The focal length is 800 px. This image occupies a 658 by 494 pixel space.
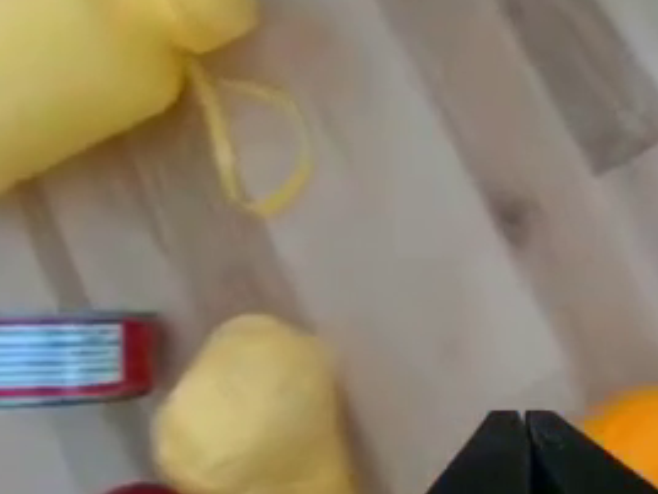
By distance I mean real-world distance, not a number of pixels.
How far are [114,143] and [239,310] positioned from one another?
99 mm

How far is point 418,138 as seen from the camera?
0.33 meters

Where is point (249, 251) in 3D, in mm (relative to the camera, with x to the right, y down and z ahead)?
(-33, 3, 352)

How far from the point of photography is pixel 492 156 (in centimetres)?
31.7

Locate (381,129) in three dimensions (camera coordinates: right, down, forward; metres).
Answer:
(0.023, -0.049, 0.336)

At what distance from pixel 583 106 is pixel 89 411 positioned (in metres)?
0.25

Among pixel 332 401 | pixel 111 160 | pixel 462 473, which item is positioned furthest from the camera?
pixel 111 160

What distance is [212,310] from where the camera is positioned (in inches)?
13.98

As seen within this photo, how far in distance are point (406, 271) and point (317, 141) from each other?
68 millimetres

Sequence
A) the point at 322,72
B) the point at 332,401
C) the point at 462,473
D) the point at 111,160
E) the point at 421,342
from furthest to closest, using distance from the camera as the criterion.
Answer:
the point at 111,160
the point at 322,72
the point at 421,342
the point at 332,401
the point at 462,473

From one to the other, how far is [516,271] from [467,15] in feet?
0.35

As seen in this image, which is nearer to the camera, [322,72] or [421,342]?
[421,342]

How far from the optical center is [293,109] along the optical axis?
0.35m

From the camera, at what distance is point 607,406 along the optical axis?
26.3cm

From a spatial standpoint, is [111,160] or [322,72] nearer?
[322,72]

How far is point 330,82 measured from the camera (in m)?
0.35

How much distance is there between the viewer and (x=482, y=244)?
31.5 centimetres

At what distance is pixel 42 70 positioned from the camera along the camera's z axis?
32.6 cm

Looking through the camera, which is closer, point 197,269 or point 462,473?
point 462,473

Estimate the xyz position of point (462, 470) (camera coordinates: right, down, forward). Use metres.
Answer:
(0.014, 0.024, 0.081)

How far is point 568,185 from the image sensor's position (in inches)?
12.01

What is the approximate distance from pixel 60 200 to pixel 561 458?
34.3cm

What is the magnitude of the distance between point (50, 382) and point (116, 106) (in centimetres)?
11.4
